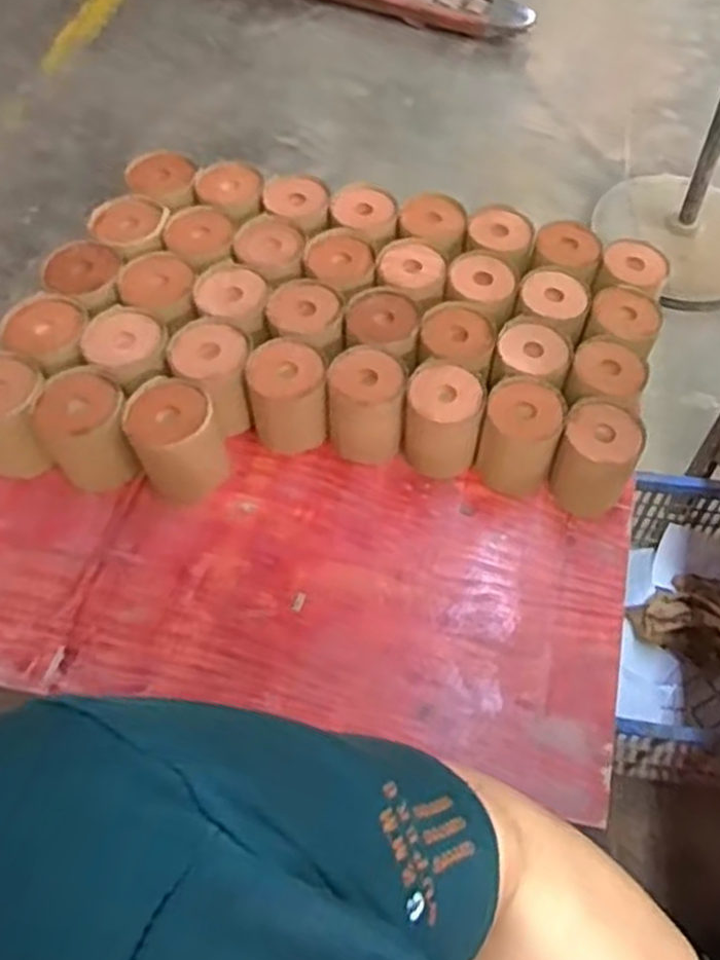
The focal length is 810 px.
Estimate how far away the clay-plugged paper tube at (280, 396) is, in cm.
88.5
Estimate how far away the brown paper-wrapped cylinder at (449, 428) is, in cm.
89.0
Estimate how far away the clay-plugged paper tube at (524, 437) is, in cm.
89.0
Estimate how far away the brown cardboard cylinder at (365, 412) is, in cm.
88.9
